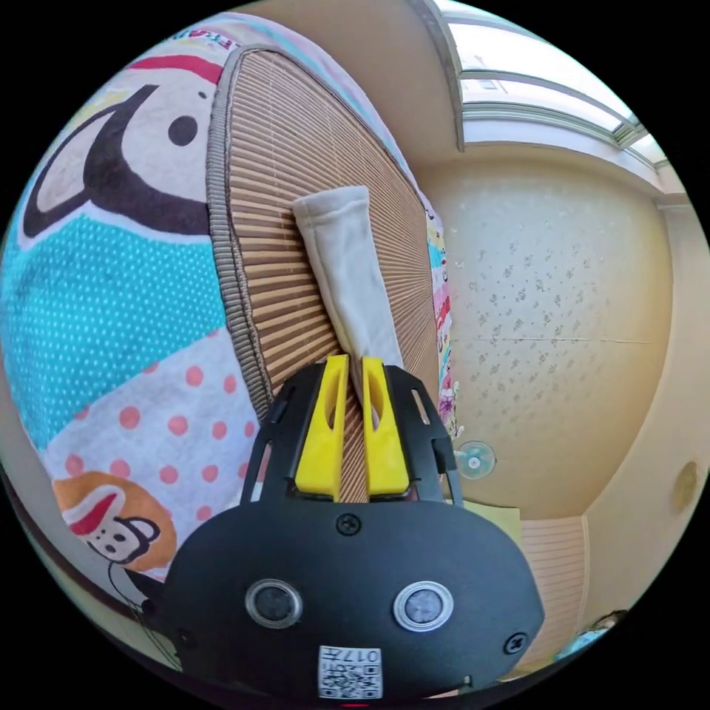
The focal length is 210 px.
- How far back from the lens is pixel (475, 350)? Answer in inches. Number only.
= 57.7
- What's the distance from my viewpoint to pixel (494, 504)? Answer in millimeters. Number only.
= 1885
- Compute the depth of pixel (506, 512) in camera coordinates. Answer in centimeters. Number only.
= 175.1
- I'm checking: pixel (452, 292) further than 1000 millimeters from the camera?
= yes
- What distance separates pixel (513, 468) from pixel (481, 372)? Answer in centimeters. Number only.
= 120.7
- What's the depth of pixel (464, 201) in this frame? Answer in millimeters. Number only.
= 1065
